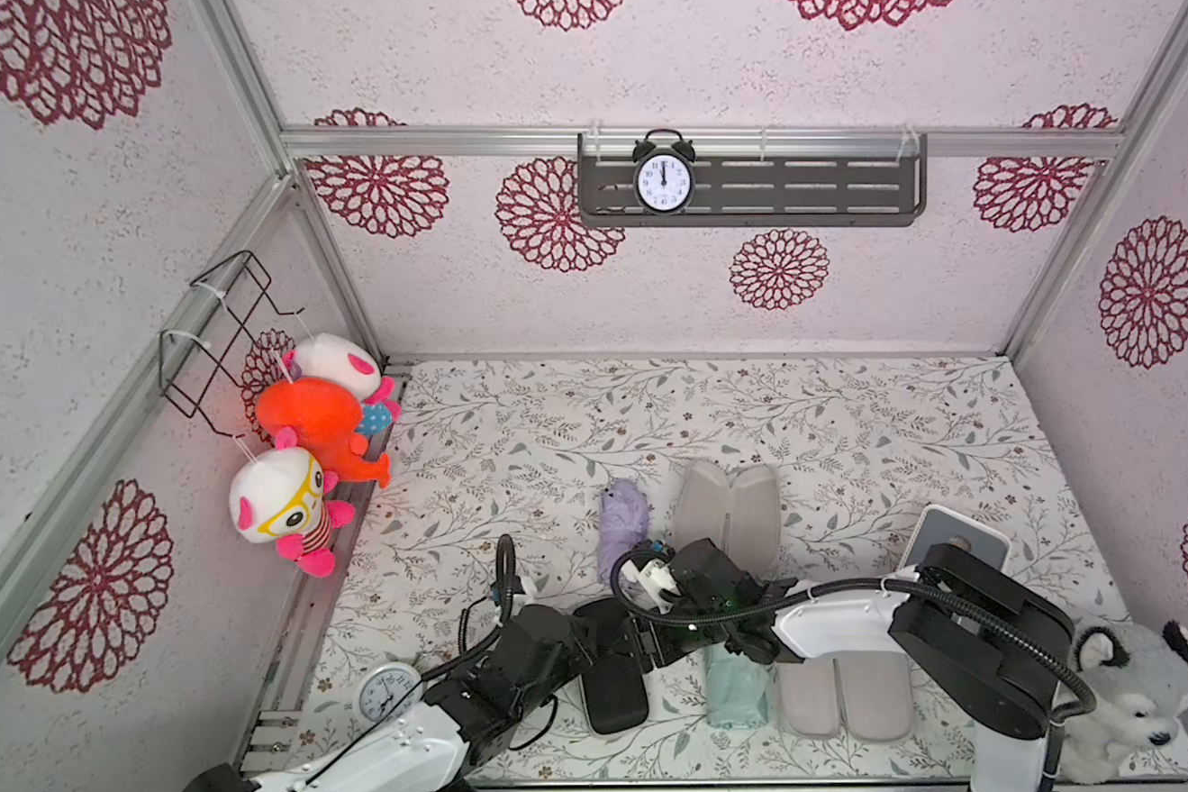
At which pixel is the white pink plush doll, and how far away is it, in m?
(331, 358), 0.955 m
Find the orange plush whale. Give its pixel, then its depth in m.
(305, 407), 0.914 m
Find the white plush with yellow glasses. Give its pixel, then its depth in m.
(279, 496), 0.810 m
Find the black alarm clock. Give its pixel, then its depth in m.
(664, 160), 0.909 m
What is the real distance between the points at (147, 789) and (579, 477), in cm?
63.2
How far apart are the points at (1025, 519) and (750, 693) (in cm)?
52.2
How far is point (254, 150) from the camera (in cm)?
92.2
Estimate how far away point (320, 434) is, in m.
0.893
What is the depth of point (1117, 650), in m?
0.677
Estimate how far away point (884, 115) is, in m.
0.938
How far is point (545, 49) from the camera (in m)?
0.869
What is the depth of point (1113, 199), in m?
1.002
